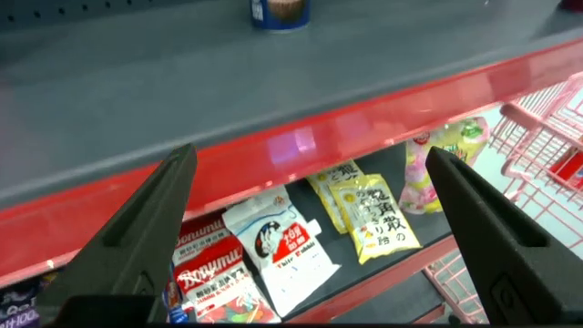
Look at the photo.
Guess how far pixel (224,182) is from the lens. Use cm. 19.8 cm
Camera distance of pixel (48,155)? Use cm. 18.5 cm
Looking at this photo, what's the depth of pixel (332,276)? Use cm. 55.9 cm
